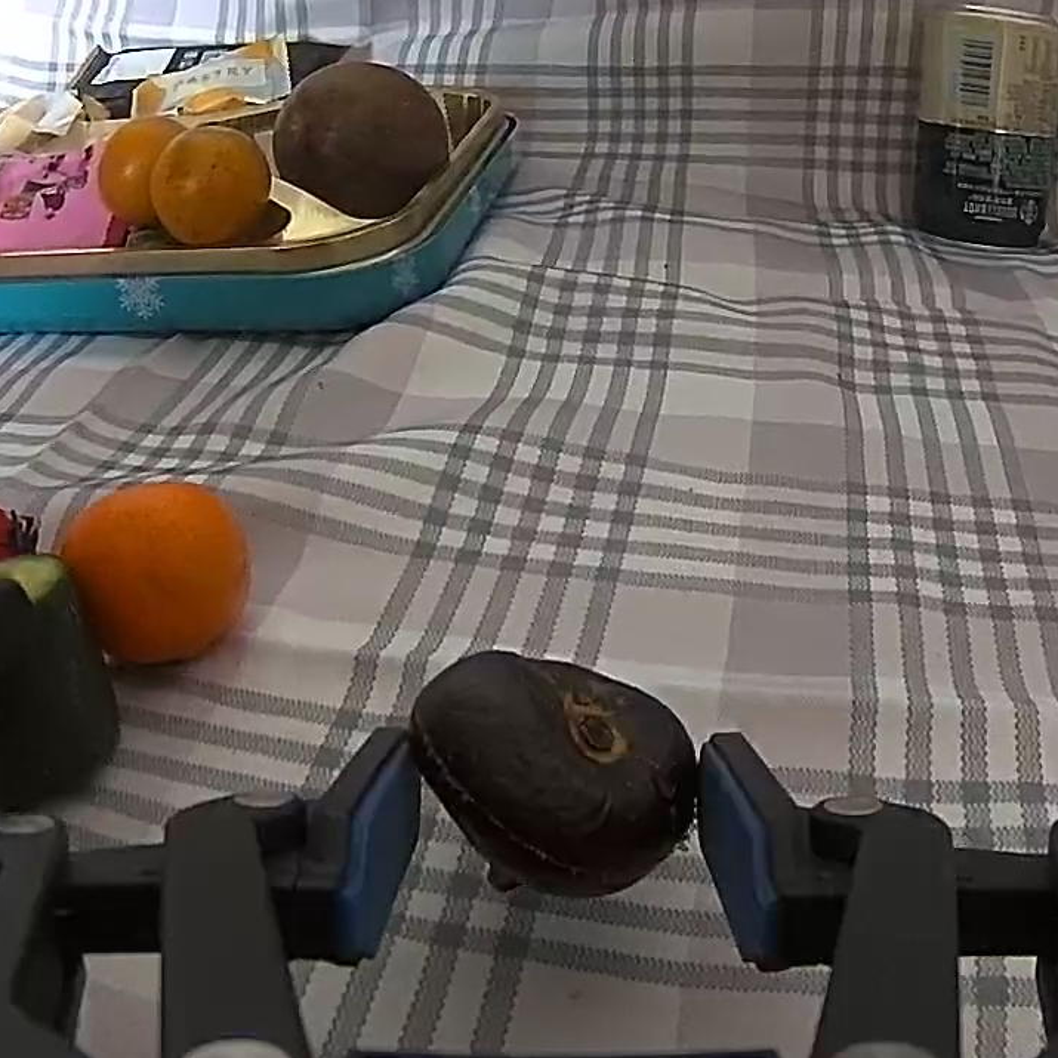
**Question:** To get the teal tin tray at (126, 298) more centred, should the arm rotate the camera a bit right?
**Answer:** no

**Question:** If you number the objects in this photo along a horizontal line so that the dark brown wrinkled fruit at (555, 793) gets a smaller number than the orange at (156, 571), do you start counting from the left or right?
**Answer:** right

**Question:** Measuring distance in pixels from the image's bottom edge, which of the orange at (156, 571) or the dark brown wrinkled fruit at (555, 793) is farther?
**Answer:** the orange

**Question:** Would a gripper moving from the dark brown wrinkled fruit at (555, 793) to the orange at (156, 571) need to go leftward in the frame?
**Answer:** yes

